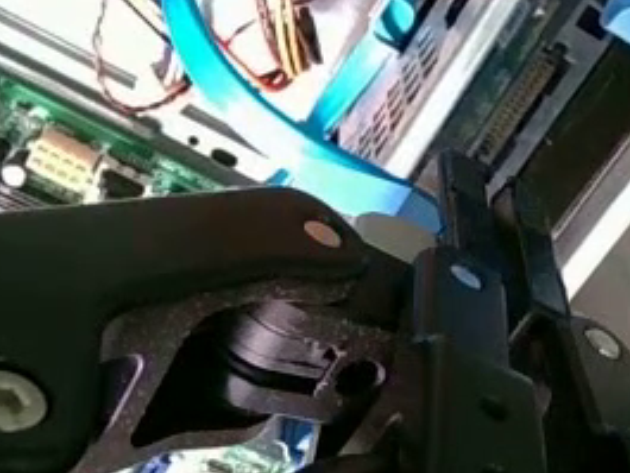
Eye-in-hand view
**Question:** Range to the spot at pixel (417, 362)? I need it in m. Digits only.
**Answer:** 0.097

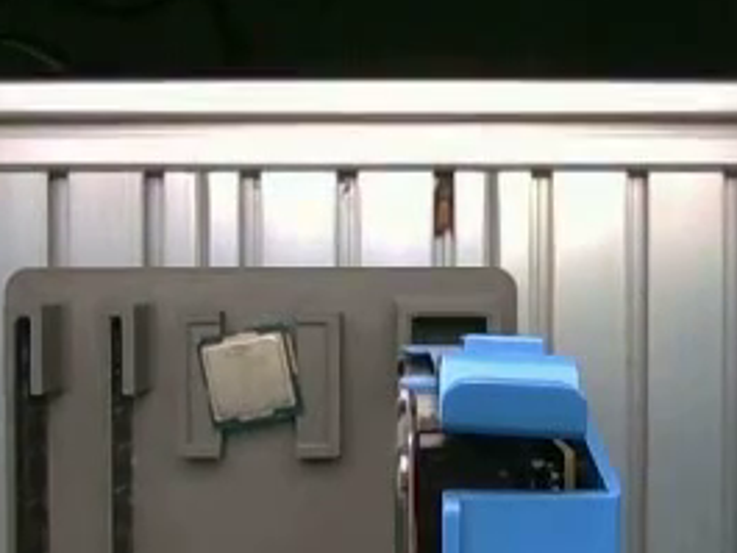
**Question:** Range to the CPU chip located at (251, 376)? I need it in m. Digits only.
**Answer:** 0.434

